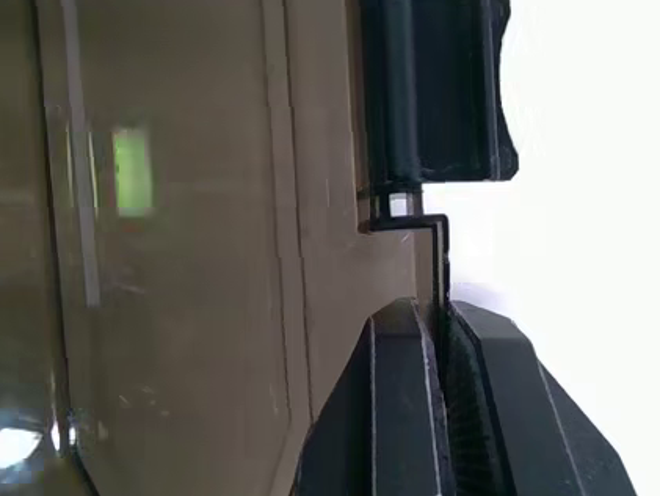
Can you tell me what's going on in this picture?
A close-up shows dark gripper fingers next to a thin black bent piece on the edge of a shiny tan object, with a bright white background on the right.
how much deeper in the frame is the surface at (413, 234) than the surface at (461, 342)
29 millimetres
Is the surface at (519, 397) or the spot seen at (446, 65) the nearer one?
the surface at (519, 397)
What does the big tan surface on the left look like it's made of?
It looks like smooth, glossy plastic.
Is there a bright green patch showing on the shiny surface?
Yes, toward the upper left.
